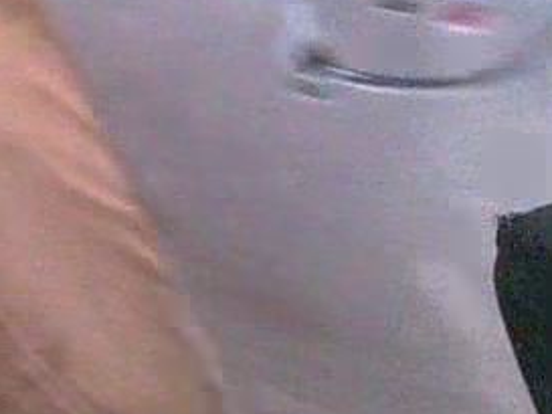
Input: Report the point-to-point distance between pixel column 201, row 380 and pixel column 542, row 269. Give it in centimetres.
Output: 34.8 centimetres
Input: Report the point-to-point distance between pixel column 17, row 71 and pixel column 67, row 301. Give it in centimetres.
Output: 18.6 centimetres
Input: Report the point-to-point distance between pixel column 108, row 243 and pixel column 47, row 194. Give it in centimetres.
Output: 4.7 centimetres
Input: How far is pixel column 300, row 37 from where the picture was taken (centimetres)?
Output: 23.6 centimetres
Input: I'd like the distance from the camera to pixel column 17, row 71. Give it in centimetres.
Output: 51.7 centimetres
